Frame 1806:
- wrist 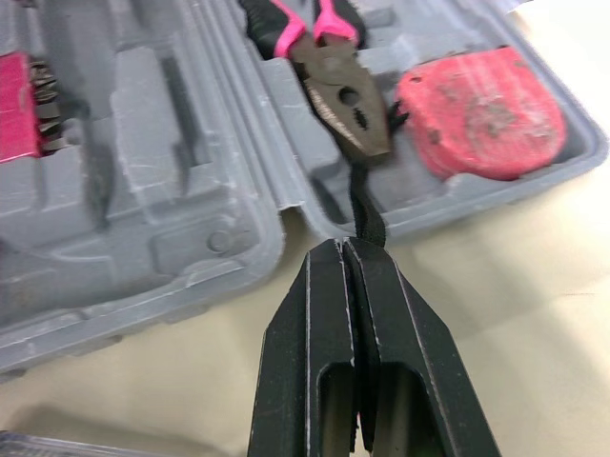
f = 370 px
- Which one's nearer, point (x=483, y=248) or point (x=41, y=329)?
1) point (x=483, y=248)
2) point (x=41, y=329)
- 2) point (x=41, y=329)
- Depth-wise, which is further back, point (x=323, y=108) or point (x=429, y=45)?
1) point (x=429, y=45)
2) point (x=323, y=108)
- 1) point (x=429, y=45)
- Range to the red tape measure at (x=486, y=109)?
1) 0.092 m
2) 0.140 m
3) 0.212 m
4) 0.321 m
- 2) 0.140 m
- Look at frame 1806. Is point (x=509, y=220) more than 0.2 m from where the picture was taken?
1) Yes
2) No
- 2) No
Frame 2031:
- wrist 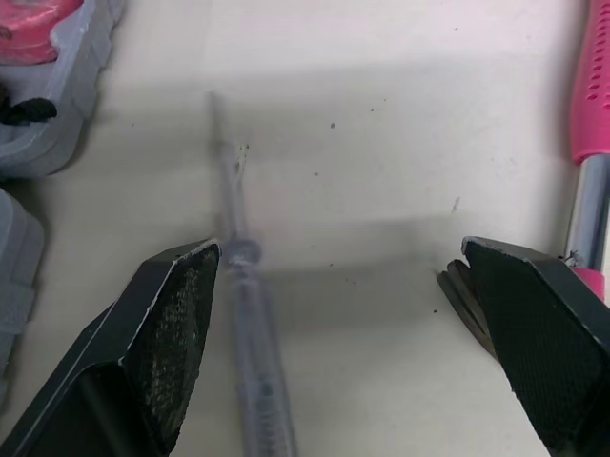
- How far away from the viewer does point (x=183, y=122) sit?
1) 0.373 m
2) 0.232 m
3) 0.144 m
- 3) 0.144 m
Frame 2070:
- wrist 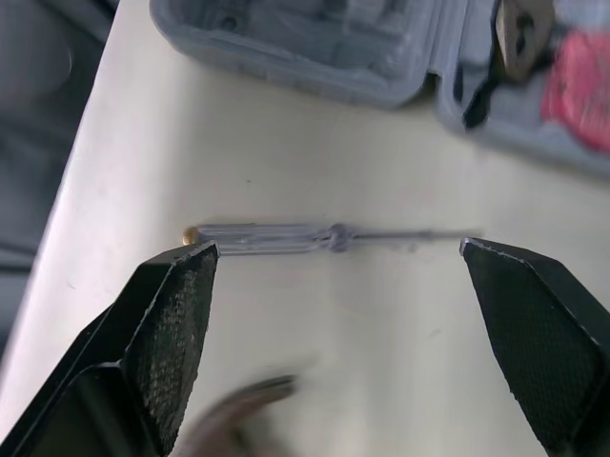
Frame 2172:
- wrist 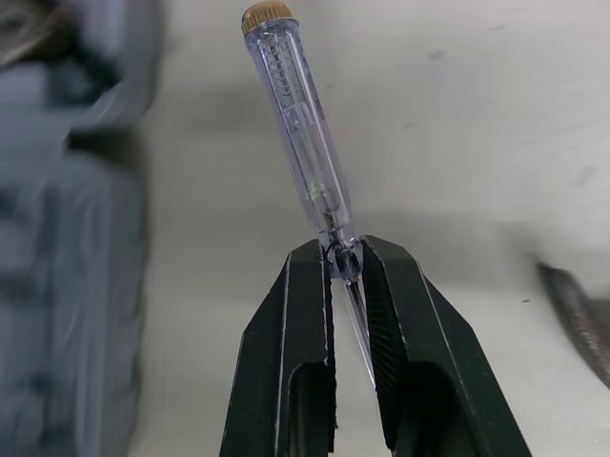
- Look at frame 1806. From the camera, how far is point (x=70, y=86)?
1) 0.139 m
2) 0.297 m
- 1) 0.139 m
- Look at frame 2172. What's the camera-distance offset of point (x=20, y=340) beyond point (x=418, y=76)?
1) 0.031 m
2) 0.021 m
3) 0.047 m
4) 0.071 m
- 1) 0.031 m
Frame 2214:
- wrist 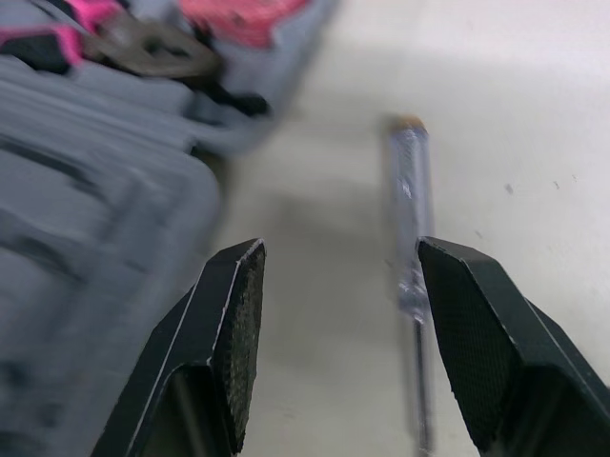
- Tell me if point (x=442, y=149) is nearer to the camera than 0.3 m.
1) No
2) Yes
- 2) Yes
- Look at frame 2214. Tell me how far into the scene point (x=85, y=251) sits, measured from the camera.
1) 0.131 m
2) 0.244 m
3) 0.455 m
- 1) 0.131 m
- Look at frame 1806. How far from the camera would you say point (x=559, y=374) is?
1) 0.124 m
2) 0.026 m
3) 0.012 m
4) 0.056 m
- 1) 0.124 m
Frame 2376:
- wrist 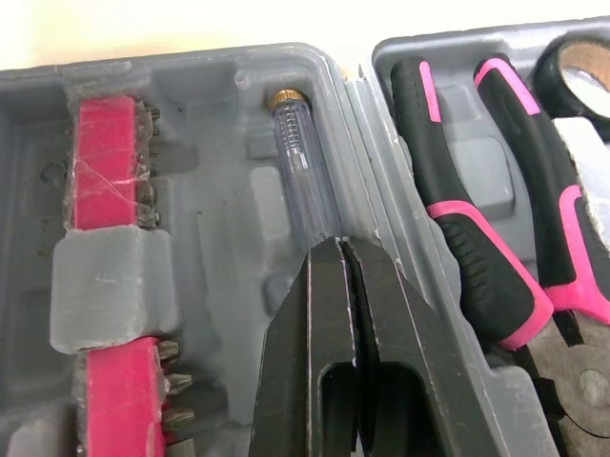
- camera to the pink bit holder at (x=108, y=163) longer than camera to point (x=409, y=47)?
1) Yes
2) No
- 2) No
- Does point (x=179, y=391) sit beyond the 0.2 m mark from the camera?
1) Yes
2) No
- 2) No
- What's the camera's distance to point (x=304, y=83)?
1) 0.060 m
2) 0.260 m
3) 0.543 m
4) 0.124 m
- 4) 0.124 m
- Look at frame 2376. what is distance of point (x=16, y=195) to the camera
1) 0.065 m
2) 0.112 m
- 2) 0.112 m
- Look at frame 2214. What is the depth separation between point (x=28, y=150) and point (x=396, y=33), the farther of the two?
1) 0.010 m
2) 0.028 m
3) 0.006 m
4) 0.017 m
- 2) 0.028 m
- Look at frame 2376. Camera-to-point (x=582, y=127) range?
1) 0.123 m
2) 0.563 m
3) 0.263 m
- 1) 0.123 m
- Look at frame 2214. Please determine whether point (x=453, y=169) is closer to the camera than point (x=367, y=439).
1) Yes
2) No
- 2) No
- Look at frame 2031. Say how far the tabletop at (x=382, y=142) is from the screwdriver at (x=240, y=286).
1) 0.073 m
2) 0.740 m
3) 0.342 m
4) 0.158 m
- 1) 0.073 m
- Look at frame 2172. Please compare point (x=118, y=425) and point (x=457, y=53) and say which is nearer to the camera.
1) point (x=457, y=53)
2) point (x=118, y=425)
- 1) point (x=457, y=53)
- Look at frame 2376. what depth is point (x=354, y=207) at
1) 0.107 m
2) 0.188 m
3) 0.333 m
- 1) 0.107 m
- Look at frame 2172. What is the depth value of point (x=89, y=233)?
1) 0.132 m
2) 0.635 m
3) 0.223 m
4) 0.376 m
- 1) 0.132 m
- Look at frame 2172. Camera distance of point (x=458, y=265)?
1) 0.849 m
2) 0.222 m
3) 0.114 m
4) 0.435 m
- 3) 0.114 m
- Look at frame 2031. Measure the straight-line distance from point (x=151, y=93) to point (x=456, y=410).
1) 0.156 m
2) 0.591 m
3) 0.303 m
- 1) 0.156 m
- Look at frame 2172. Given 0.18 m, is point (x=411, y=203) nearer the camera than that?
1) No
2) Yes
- 2) Yes
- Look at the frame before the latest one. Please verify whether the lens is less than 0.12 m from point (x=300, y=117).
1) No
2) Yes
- 1) No
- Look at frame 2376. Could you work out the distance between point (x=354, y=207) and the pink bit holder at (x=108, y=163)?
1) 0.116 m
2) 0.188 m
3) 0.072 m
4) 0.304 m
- 3) 0.072 m
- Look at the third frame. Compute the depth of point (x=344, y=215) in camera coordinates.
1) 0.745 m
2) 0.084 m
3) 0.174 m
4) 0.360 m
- 3) 0.174 m
